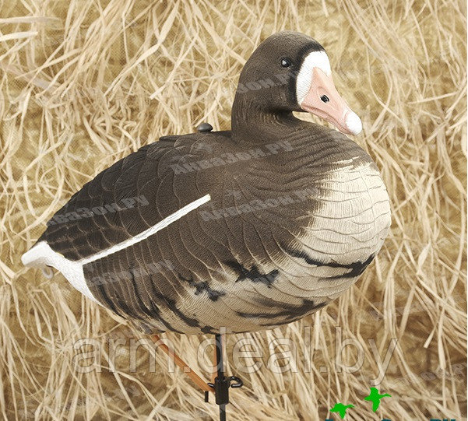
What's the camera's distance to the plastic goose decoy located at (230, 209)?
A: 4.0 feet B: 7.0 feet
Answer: A
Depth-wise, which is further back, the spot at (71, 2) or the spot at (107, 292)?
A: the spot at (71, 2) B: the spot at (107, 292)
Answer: A
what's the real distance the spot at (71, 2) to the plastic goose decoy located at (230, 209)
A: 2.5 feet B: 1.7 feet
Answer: A
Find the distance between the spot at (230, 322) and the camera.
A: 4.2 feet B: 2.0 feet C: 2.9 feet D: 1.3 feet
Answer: A
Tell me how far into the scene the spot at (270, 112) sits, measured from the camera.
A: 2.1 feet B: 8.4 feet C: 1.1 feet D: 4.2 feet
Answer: D
